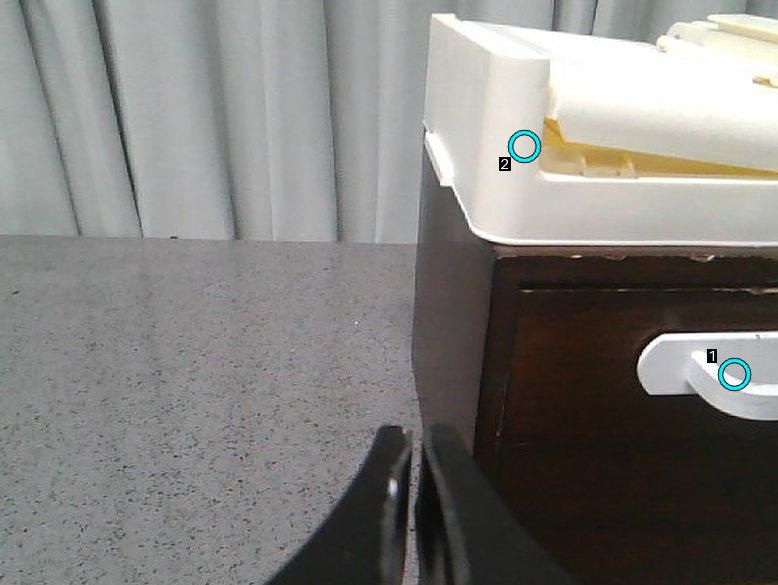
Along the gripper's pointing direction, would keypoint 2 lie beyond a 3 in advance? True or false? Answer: true
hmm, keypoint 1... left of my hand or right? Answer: right
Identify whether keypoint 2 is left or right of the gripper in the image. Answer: right
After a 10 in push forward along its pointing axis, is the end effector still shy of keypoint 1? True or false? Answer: false
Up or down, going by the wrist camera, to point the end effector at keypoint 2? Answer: up
